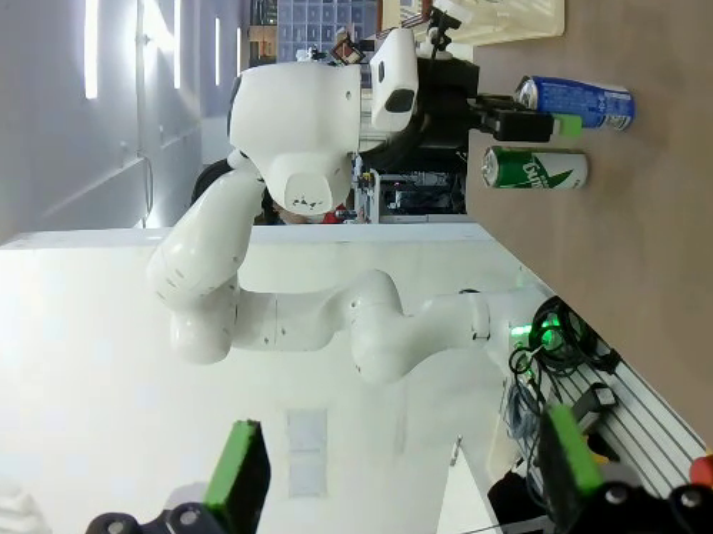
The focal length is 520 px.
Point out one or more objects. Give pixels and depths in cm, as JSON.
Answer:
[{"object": "green can", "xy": [536, 167], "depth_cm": 57.5}]

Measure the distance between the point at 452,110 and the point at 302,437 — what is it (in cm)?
191.2

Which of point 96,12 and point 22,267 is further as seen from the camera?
point 96,12

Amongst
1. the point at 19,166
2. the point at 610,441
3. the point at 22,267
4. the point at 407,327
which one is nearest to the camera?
the point at 610,441

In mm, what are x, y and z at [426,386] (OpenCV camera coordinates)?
(291, 499, 2116)

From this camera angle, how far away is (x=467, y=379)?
83.82 inches

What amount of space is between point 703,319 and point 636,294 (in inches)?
4.29

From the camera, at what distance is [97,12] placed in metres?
2.645

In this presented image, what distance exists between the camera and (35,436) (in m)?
2.002

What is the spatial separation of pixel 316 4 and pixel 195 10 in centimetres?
146.0

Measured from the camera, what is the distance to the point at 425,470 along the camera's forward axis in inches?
89.88

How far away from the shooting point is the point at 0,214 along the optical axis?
1.823 metres

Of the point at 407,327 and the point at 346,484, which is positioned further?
the point at 346,484

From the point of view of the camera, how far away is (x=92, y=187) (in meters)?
2.766

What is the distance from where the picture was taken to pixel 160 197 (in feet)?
13.109

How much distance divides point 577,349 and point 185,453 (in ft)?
6.078

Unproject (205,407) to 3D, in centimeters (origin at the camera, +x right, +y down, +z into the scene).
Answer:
(-62.7, 58.2, 203.1)

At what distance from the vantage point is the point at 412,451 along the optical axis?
2234 mm
